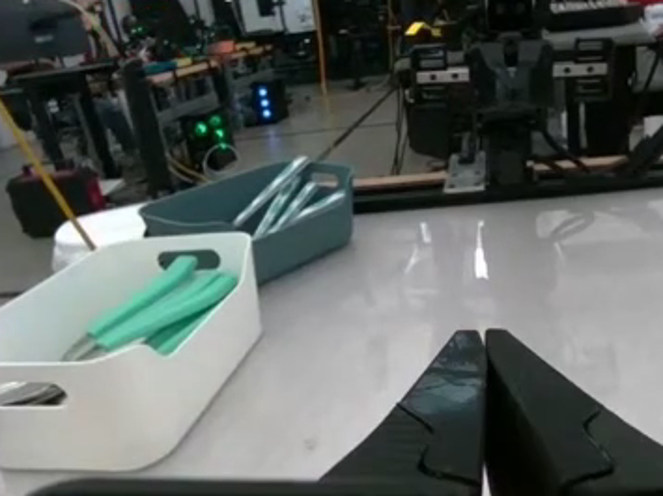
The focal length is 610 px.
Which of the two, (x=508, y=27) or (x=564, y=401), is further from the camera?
(x=508, y=27)

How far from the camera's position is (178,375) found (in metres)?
0.394

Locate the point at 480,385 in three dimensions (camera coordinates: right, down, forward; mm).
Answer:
(20, 19, 80)

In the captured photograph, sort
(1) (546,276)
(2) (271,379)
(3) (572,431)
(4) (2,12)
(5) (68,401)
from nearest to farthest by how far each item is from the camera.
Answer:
(3) (572,431) < (5) (68,401) < (2) (271,379) < (1) (546,276) < (4) (2,12)

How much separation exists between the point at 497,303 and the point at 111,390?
0.948 feet

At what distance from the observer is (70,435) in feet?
1.245

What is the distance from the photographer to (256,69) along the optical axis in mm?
4030

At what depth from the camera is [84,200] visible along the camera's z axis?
352.8 centimetres

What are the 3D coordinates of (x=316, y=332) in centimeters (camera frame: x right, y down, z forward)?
(-1.1, 6.9, 49.5)

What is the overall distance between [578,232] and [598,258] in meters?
0.068

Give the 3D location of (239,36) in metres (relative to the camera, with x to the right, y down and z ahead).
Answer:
(-0.565, -1.346, 3.995)

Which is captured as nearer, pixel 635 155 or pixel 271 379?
pixel 271 379

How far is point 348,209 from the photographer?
654 millimetres

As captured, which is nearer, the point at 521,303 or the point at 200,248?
the point at 521,303

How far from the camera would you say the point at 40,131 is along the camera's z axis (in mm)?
3618

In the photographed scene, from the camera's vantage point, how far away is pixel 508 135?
0.706m

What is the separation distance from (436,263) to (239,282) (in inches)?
7.82

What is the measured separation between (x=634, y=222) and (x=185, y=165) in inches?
128.36

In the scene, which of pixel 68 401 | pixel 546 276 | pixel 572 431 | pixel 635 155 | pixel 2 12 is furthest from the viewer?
pixel 2 12

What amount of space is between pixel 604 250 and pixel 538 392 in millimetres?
512

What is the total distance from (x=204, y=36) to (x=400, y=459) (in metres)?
4.225

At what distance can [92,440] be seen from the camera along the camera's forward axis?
1.235 feet

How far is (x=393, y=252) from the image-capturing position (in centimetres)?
62.1
